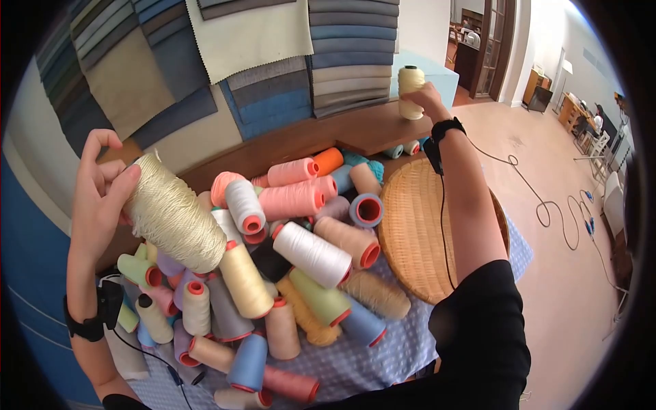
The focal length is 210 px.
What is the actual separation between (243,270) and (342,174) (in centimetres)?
29.3

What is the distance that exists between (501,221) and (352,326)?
368 millimetres

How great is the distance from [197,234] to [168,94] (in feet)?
1.077

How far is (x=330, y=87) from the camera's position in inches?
18.31

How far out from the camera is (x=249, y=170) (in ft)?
1.484

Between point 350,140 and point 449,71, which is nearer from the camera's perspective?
point 350,140

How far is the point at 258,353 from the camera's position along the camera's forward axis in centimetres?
25.6

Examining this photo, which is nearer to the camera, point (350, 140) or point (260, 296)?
point (260, 296)

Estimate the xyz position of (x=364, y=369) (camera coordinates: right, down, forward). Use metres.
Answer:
(0.077, 0.278, 0.267)

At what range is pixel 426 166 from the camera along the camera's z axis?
0.421 metres

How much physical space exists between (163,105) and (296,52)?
296 mm

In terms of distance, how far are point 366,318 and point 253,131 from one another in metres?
0.492

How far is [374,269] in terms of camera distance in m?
0.371

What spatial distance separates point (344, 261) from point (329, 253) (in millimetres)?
22

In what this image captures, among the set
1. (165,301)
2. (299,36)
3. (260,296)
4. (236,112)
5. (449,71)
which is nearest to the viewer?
(260,296)

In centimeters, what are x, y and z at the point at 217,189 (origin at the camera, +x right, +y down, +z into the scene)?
(-19.2, -3.0, 36.3)

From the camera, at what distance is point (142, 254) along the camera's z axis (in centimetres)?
34.3

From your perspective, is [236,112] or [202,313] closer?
[202,313]

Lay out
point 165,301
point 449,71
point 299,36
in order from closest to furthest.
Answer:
point 165,301 → point 299,36 → point 449,71

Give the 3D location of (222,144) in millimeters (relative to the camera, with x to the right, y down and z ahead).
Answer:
(-244, -153, 475)

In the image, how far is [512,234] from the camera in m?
0.356

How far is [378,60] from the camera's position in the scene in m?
0.425

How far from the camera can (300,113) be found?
1.646ft
